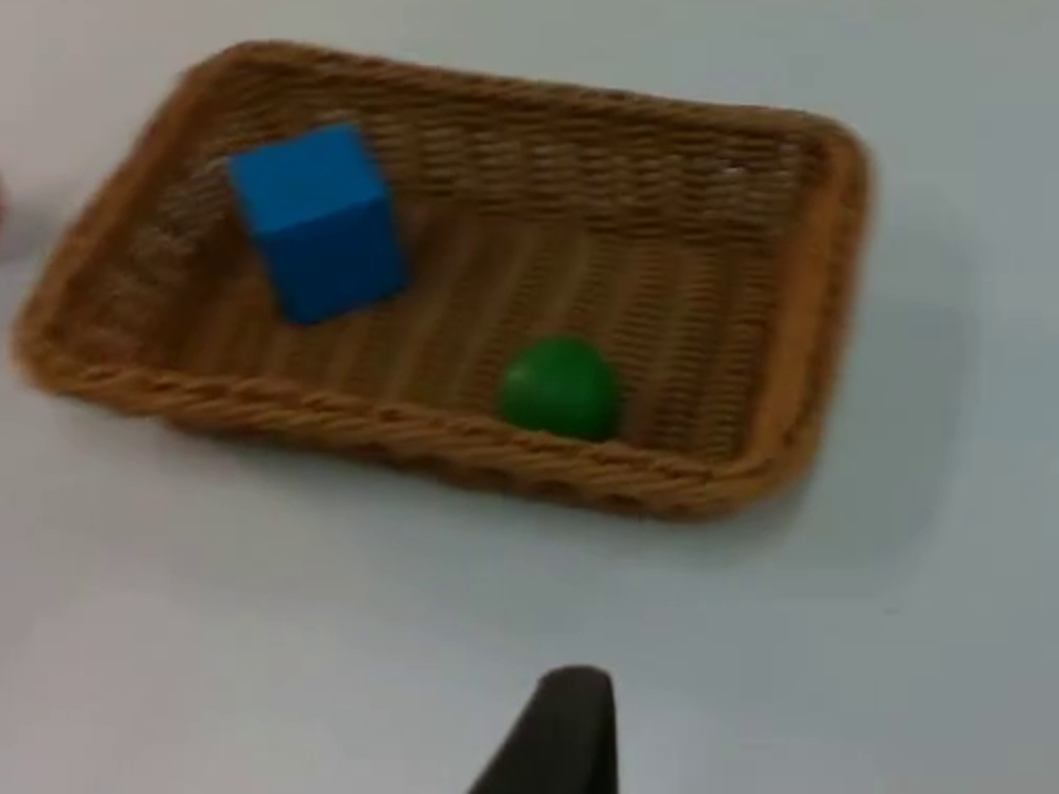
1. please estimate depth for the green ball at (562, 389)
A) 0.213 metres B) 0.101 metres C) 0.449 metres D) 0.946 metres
C
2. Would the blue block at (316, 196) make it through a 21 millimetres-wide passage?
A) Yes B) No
B
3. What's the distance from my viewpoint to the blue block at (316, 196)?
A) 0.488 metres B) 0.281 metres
A
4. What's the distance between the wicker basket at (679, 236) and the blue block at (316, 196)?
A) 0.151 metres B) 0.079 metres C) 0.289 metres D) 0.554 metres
A
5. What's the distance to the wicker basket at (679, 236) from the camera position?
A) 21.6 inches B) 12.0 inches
A
